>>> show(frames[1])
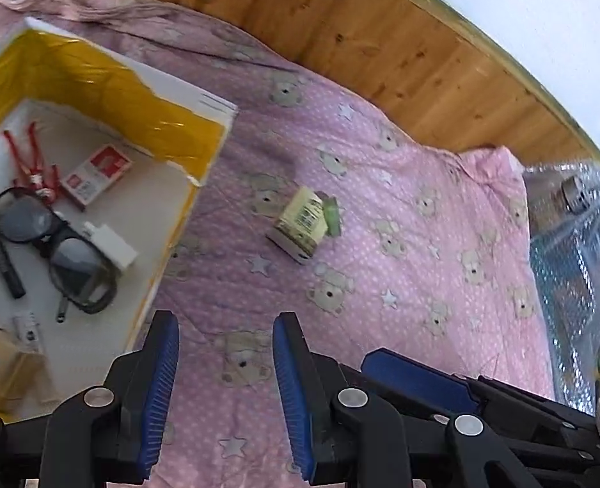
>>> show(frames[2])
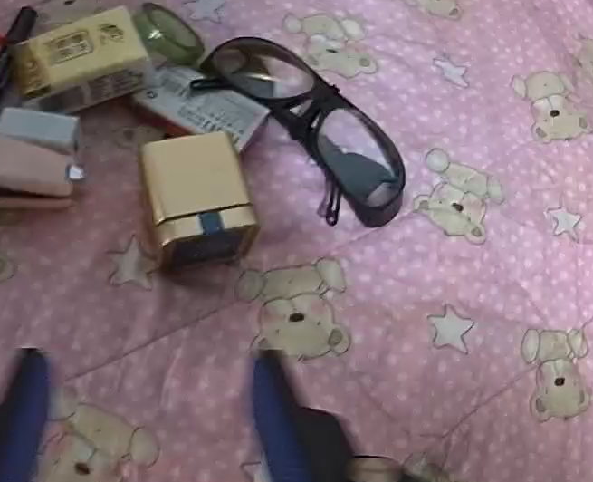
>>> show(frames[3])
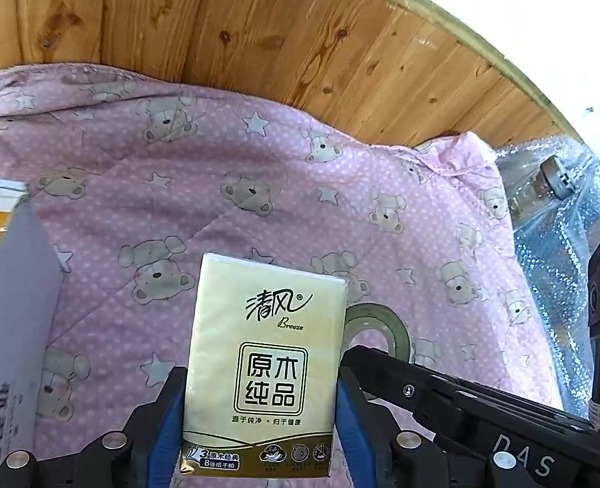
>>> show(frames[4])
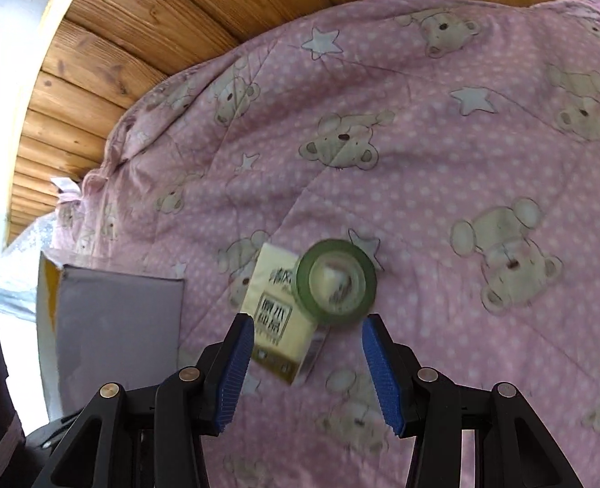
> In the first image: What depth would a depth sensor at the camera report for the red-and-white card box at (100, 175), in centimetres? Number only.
34.2
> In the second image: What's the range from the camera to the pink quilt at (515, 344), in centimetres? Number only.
30.8
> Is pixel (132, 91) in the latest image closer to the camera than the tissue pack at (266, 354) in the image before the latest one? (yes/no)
No
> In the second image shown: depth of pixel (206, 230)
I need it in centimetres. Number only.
24.4
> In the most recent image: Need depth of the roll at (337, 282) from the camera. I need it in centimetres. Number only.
15.2
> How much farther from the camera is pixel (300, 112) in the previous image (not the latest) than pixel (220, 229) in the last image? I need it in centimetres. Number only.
15.6
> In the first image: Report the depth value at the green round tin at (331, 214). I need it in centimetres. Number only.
45.2
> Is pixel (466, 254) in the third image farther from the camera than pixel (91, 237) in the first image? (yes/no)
Yes
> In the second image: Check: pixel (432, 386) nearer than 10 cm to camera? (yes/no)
No
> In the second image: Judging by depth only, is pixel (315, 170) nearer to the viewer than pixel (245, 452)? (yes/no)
No
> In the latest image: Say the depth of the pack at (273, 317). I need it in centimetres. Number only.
16.0
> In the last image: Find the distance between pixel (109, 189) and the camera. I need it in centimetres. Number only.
36.3
